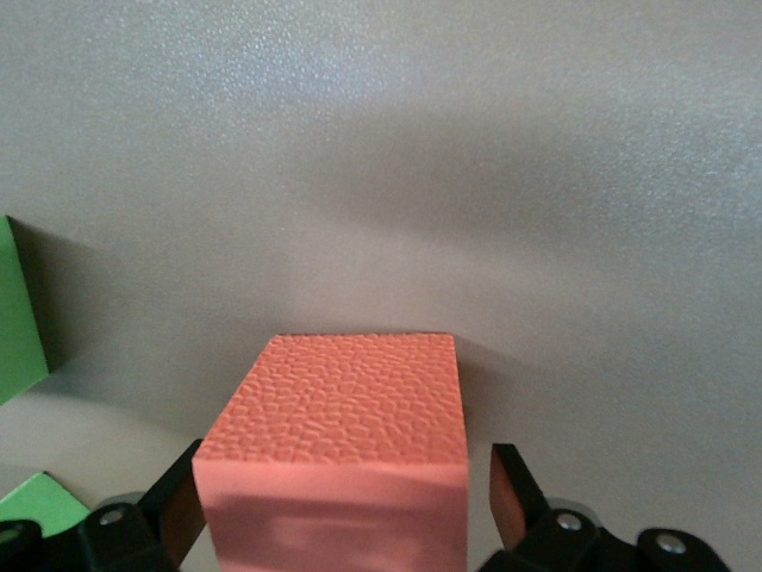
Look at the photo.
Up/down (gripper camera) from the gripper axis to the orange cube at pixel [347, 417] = up
